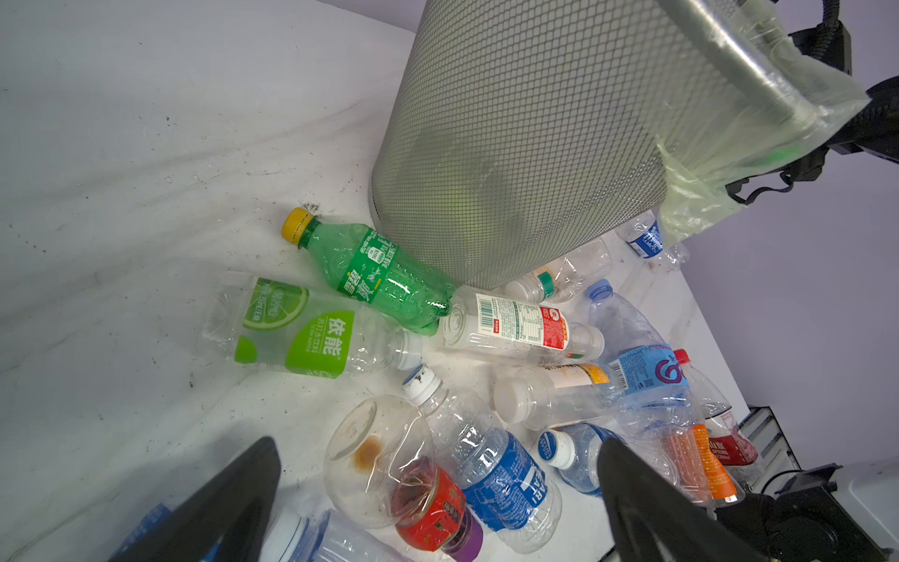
<question>To keep away from the yellow cap at (301, 217), should the gripper head left or head right? Format: JSON</question>
<answer>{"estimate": "right"}</answer>
<question>In relation to the yellow cap at (301, 217), is the blue Pocari Sweat bottle at (510, 494) right or left in the image? Format: JSON</question>
<answer>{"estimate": "right"}</answer>
<question>To drag the blue Pocari Sweat bottle at (510, 494) across to the yellow cap at (301, 217), does it go up or down in the image? Format: JSON</question>
<answer>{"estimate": "up"}</answer>
